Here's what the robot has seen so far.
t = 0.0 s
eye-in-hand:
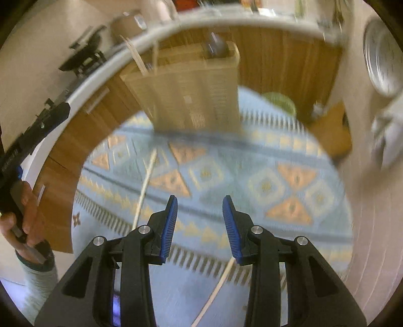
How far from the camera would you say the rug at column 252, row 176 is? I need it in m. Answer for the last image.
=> Its depth is about 0.240 m.
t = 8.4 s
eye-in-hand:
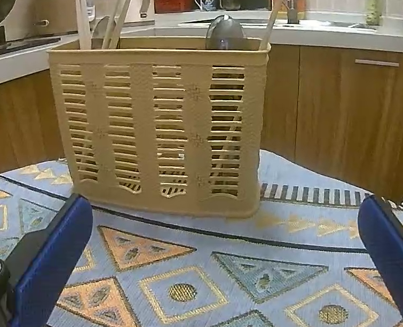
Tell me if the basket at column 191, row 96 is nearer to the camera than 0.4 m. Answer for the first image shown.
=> yep
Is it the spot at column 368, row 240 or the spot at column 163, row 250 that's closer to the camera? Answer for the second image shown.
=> Going with the spot at column 368, row 240.
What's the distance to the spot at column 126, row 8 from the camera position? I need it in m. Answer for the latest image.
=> Around 0.266 m.
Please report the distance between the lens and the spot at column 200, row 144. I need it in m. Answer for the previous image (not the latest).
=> It's roughly 0.287 m from the lens.
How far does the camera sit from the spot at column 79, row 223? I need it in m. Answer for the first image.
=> Roughly 0.262 m.
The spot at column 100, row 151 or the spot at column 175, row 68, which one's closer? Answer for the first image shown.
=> The spot at column 175, row 68, by the look of it.
